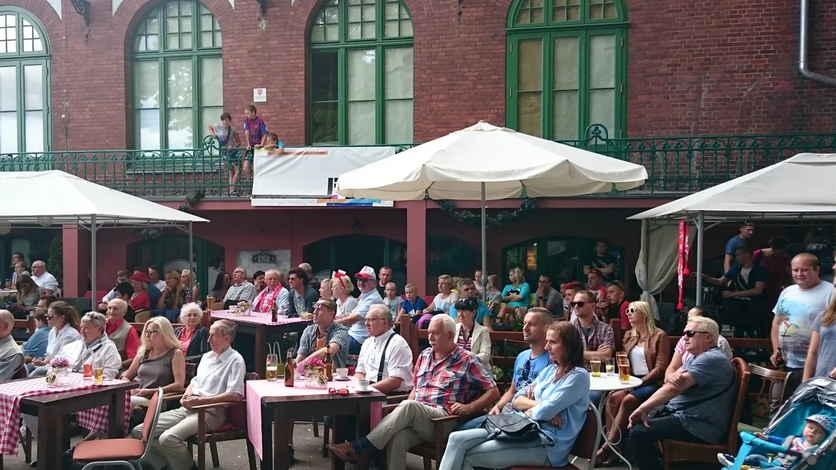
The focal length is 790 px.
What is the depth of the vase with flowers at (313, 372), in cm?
600.0
